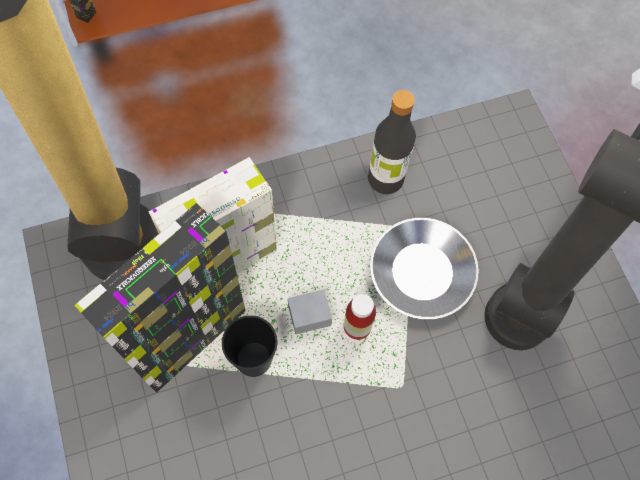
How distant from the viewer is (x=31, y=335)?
1909mm

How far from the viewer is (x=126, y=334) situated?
82.6 centimetres

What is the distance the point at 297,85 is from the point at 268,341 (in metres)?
1.318

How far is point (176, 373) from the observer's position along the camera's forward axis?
1.073 meters

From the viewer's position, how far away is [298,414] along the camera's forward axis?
41.73 inches

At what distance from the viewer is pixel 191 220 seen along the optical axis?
0.839 meters

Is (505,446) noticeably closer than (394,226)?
Yes

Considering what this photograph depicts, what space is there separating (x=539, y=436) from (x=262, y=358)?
41.6 cm

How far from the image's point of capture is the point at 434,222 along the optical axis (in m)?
1.157

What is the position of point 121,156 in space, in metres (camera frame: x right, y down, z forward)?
(-0.573, -0.241, 2.119)

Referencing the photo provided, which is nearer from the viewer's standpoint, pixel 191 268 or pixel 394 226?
pixel 191 268

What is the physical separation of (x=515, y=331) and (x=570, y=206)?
255 millimetres

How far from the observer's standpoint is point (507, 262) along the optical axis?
1158mm

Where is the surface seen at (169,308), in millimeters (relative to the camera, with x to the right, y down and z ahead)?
(-179, 81, 870)

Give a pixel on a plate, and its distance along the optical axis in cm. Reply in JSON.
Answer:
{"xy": [424, 268], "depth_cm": 114.6}

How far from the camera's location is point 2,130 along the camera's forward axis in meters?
2.144

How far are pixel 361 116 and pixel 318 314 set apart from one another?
121.4cm

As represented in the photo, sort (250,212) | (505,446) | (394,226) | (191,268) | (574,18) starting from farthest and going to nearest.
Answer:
(574,18) > (394,226) > (505,446) > (250,212) > (191,268)

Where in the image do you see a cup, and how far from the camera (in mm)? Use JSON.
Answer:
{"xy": [250, 345], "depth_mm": 1093}
